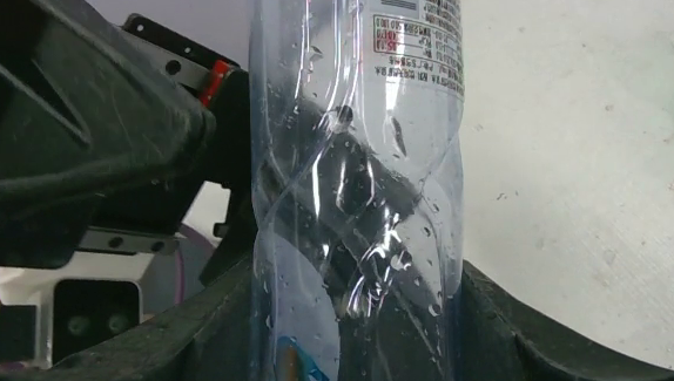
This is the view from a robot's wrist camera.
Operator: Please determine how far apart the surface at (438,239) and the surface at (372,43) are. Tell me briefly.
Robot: About 0.045 m.
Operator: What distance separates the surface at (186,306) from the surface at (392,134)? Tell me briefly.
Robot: Around 0.055 m, point to point.
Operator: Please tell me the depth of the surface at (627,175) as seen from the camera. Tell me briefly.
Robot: Close to 0.436 m.
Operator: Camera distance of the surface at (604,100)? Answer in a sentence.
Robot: The camera is 0.470 m from the surface at (604,100).
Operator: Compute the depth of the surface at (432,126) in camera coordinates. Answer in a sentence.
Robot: Its depth is about 0.115 m.
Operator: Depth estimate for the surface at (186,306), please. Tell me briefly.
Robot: About 0.102 m from the camera.
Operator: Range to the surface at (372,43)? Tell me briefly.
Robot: Around 0.111 m.
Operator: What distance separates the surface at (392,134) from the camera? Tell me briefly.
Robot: About 0.110 m from the camera.
